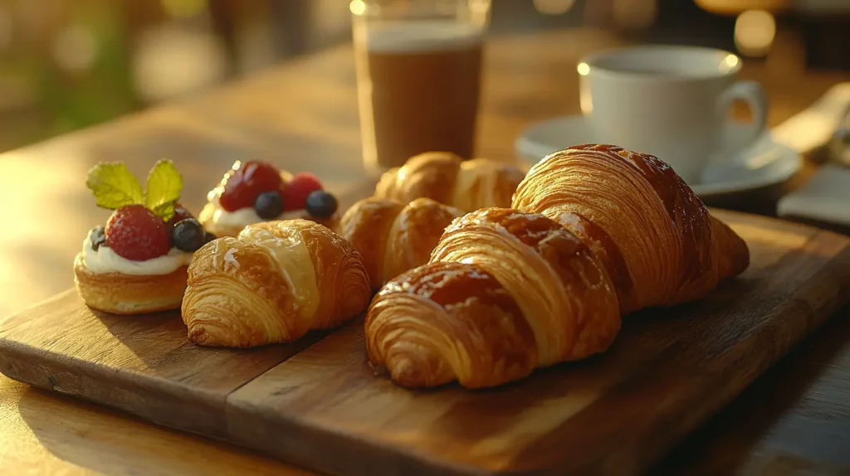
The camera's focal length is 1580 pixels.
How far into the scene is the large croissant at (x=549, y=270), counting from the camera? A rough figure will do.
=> 57cm.
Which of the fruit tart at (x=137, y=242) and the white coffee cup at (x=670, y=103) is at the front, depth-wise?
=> The fruit tart.
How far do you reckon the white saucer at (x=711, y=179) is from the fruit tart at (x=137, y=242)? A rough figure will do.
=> 33cm.
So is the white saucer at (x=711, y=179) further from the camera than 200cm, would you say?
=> No.
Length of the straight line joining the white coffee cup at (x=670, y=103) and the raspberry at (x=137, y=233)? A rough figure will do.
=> 30cm.
